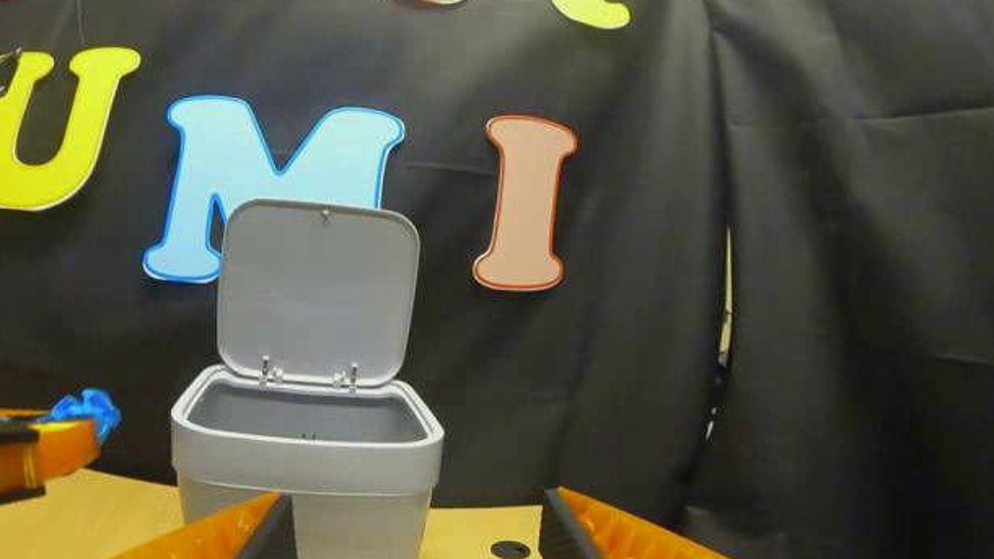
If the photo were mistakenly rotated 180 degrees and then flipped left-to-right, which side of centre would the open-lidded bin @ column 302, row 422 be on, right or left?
left
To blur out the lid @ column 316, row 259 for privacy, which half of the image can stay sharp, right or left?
right
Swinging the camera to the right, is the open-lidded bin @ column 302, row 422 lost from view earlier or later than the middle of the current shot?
earlier
